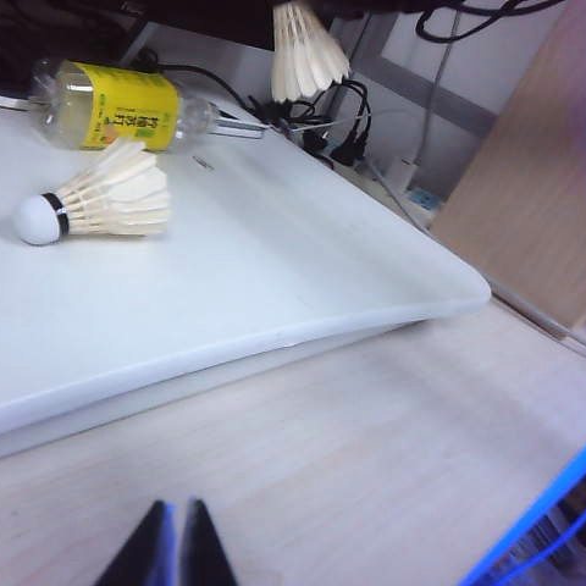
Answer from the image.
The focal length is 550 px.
(1) Does a rightward nudge carry the shuttlecock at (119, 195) toward the centre or away from the centre of the image?
Solution: Toward the centre.
(2) Would swinging the camera right bring the shuttlecock closer to the middle of the image?
Solution: No.
